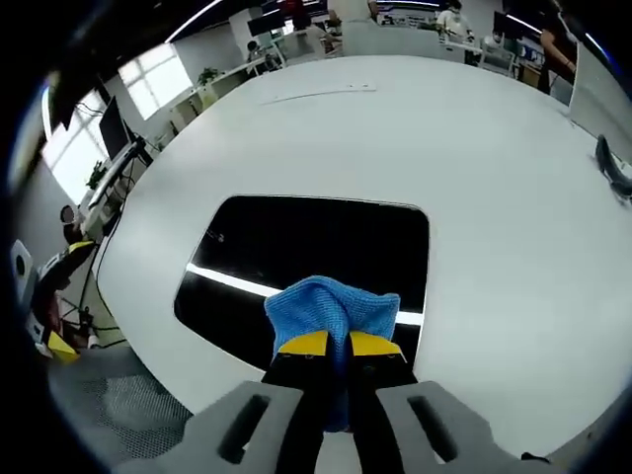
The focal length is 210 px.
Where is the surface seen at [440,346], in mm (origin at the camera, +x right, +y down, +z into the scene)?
(77, 72, 112)

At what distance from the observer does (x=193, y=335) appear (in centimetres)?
15.0

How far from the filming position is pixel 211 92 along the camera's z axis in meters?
2.532

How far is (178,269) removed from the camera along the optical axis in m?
0.195

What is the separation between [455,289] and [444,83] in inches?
20.74

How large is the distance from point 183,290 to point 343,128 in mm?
289

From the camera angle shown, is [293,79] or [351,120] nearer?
[351,120]

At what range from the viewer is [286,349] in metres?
0.085

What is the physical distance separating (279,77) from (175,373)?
866 millimetres

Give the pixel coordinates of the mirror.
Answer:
(297,247)

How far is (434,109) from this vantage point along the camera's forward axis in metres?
0.270

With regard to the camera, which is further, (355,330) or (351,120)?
(351,120)

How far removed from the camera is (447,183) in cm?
18.1

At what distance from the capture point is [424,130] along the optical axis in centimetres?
23.6

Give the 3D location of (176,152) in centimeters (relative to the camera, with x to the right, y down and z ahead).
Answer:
(-40.5, -23.6, 41.4)

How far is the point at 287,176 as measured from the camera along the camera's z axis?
0.230 meters

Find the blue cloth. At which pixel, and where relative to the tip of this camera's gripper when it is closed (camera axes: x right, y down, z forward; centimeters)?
[331, 304], offset (-0.9, -2.1, -2.1)

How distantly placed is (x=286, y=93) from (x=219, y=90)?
11.870 ft

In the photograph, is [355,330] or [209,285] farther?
[209,285]
